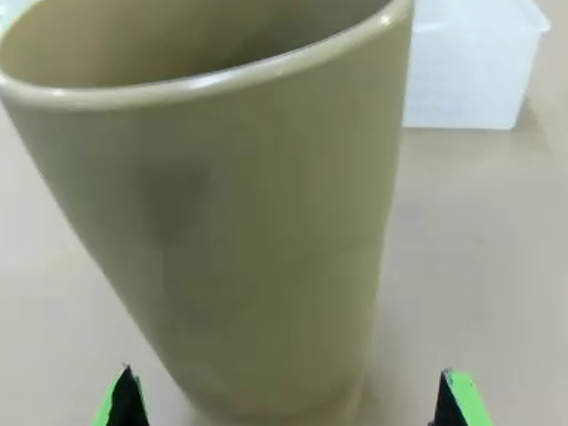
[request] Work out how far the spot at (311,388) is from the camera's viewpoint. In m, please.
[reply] 0.138 meters
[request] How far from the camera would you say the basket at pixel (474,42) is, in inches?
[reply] 10.3 inches
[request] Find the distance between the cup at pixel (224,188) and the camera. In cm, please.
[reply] 8.1 centimeters
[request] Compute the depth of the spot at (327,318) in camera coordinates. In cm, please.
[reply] 11.8 centimeters
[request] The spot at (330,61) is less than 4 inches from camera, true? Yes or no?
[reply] Yes
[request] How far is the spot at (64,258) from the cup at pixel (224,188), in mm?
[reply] 219 millimeters
